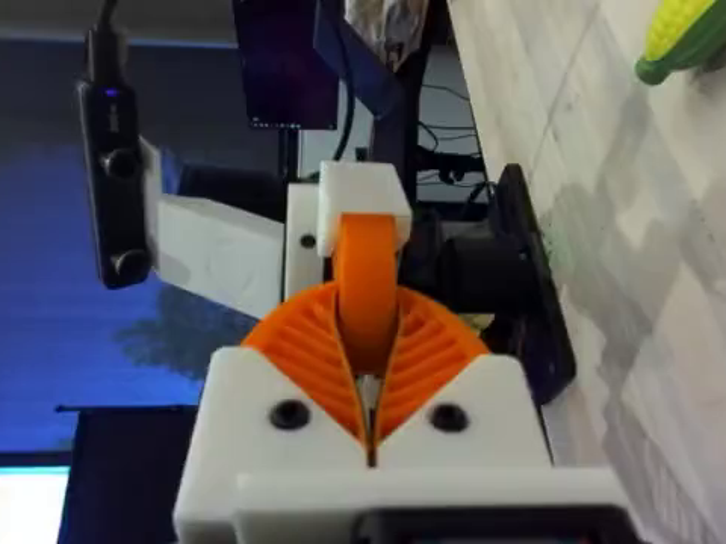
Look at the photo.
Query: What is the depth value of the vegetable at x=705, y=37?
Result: About 9.0 in.
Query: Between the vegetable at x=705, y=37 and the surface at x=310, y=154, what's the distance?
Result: About 96.9 in.
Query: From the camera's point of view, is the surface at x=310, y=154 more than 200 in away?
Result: No.
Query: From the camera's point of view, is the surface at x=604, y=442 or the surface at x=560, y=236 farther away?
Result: The surface at x=560, y=236.
